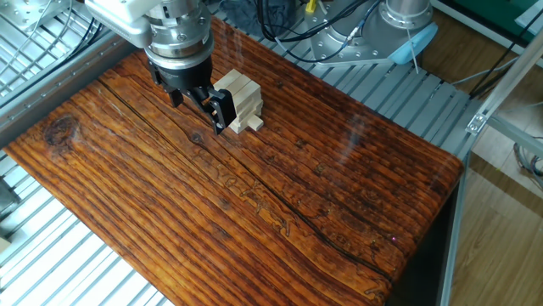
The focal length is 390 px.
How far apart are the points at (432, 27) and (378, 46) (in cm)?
11.9
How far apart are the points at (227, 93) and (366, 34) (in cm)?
50.8
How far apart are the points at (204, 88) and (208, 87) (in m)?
0.006
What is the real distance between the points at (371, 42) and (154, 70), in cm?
54.7
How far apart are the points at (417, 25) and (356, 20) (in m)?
0.15
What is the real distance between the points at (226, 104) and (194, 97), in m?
0.05
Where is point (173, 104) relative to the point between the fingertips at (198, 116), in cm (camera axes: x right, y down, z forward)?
-4.2, -2.1, -0.1
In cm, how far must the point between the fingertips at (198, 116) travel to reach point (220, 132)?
5.6
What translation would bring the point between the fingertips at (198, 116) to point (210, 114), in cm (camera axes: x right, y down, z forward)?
3.0, 0.2, -6.8
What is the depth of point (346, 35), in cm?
98.7
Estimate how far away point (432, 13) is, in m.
0.83
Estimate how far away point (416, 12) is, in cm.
79.5
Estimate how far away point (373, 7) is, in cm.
88.8
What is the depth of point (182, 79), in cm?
51.5
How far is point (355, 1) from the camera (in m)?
0.90
